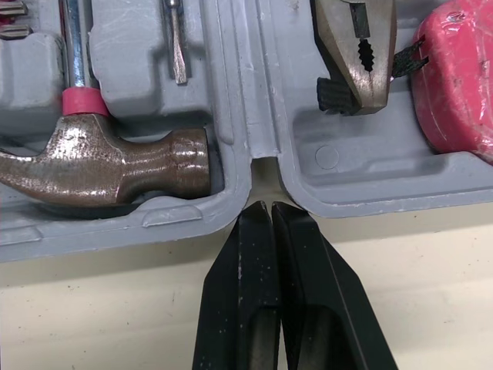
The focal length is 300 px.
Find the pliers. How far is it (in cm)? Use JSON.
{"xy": [354, 54], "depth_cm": 9.2}
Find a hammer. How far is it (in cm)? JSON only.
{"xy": [116, 165], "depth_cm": 8.3}
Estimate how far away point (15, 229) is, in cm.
7.7
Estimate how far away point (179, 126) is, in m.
0.098
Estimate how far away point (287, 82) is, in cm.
8.8
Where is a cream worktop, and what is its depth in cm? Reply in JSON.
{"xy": [101, 307], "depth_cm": 9.9}
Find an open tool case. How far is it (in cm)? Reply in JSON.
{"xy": [254, 115], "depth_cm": 8.5}
